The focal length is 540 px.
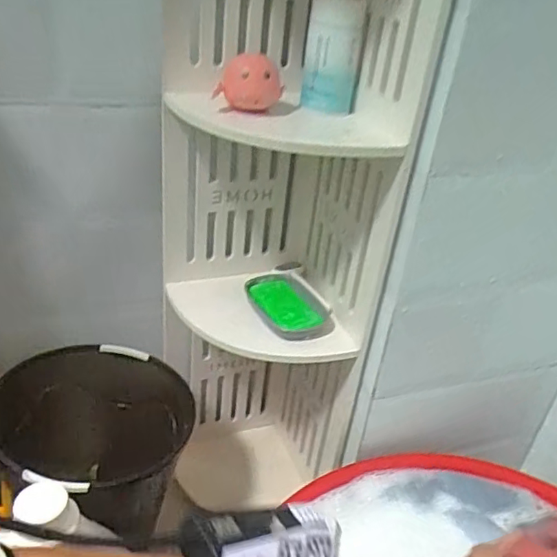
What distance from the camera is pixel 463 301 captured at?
2.121 ft

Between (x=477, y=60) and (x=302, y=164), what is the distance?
255mm

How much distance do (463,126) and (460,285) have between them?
0.191 metres

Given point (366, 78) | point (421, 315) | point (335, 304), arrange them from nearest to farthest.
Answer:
point (366, 78) → point (421, 315) → point (335, 304)

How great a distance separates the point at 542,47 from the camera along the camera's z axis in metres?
0.492

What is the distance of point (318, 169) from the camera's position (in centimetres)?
69.3

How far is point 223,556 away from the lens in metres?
0.214

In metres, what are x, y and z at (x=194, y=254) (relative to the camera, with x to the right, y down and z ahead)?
(-0.120, -0.034, 0.782)

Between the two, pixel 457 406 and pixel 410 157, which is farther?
pixel 457 406

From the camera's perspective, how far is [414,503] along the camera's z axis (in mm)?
678

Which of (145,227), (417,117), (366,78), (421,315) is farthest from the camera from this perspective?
(145,227)

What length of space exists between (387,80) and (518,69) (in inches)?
4.77

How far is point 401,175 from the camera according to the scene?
0.553 meters

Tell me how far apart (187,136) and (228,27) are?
0.126m

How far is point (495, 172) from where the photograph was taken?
22.15 inches

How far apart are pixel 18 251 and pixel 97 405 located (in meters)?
0.250

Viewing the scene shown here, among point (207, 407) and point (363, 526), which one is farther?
point (207, 407)

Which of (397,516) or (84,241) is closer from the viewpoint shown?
(397,516)

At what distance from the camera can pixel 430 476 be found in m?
0.708

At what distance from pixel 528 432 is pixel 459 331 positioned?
30.0 cm

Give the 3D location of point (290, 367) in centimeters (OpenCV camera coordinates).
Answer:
(2.0, 14.7, 89.6)

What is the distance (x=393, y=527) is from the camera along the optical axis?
650 millimetres

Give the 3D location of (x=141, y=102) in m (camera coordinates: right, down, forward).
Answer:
(-0.169, -0.217, 0.672)
